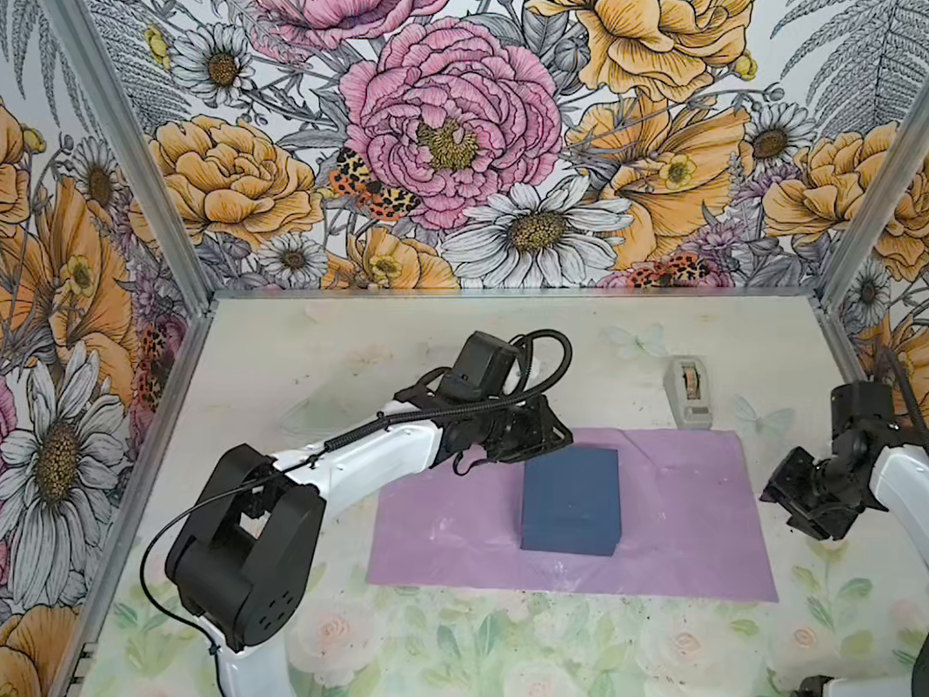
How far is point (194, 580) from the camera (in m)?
0.496
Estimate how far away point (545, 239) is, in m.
1.202
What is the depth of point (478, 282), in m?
1.272
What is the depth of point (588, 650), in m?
0.839
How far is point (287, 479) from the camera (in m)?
0.516
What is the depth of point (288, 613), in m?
0.522
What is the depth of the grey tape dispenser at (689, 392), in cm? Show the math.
Actual size: about 11.9 cm
Edge pixels: (689, 356), (689, 428)
Size in pixels = 428 - 356 = 72 px
Focal length: about 660 px
Distance = focal length * actual size / size in pixels = 660 * 11.9 / 72 = 109.1 cm
